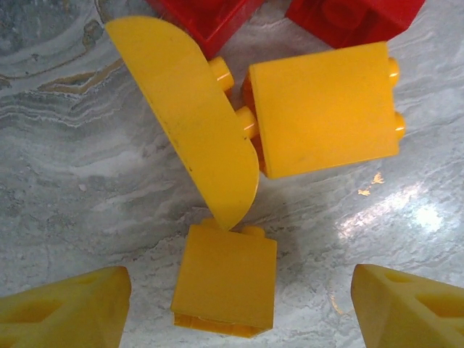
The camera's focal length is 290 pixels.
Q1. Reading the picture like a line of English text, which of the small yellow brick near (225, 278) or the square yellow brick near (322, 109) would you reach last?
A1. the square yellow brick

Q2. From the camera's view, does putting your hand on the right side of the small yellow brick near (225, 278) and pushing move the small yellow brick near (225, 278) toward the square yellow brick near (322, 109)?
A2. no

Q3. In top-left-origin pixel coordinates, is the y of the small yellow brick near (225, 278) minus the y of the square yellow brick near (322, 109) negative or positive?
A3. positive

